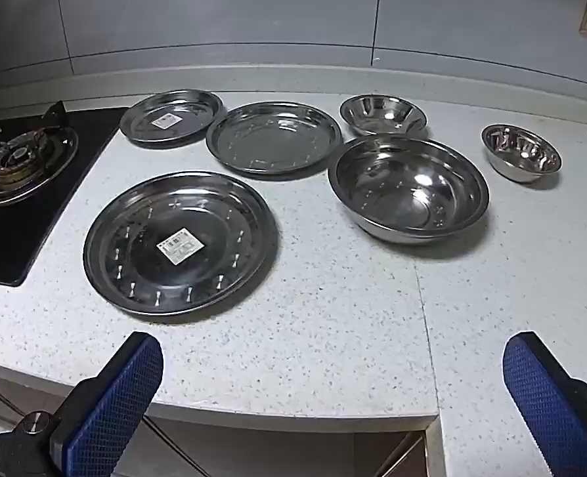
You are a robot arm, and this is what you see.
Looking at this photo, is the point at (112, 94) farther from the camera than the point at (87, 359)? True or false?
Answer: True.
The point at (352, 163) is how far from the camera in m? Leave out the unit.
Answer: 0.457
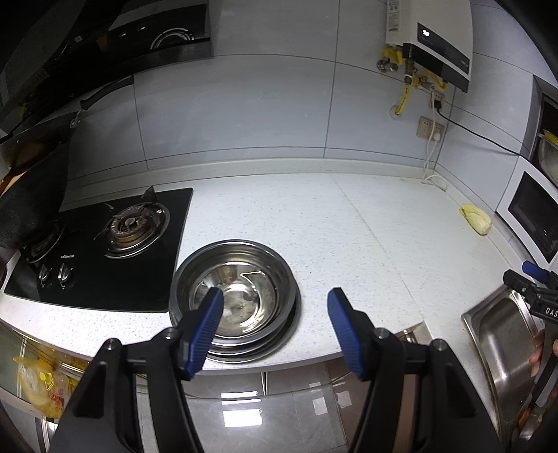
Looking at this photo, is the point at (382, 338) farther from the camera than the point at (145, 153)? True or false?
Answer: False.
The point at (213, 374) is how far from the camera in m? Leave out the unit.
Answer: 0.249
